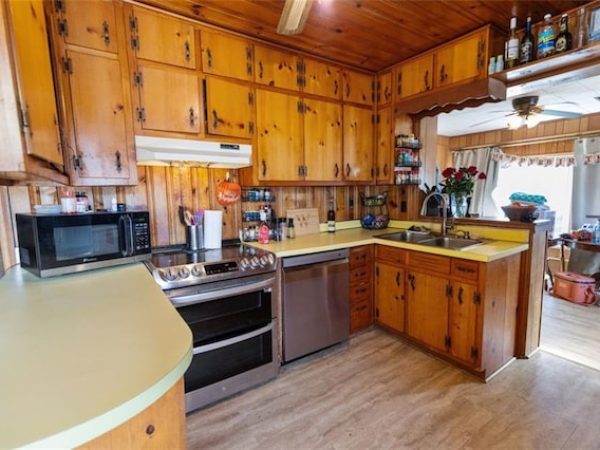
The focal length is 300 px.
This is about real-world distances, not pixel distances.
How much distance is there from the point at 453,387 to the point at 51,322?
242 cm

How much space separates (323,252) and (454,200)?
4.80 feet

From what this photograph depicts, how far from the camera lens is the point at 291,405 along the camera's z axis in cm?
204

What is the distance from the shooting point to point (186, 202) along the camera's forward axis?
2.52 meters

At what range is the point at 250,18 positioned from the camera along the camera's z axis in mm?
2209

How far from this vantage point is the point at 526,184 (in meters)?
4.98

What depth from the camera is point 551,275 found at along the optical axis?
166 inches

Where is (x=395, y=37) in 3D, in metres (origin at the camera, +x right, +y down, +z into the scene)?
(0.80, -1.57, 2.50)

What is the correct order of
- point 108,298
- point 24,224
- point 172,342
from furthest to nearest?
point 24,224, point 108,298, point 172,342

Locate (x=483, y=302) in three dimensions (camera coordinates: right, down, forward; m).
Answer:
(1.32, 0.56, 2.12)

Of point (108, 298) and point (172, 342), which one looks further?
point (108, 298)

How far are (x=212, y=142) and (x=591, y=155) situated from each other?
5093 mm

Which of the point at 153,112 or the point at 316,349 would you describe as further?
the point at 316,349

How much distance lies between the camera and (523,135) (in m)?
4.81

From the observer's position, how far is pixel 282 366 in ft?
8.08

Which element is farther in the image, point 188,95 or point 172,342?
point 188,95

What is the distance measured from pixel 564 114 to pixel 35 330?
5.20 m

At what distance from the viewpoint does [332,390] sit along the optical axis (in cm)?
218

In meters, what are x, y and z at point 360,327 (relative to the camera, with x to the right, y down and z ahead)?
(0.60, 1.01, 2.93)

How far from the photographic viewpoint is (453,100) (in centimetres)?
255

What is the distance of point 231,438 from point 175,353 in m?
1.32

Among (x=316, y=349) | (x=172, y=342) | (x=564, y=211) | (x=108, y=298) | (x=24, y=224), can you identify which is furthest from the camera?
(x=564, y=211)

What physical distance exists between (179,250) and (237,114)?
1187mm
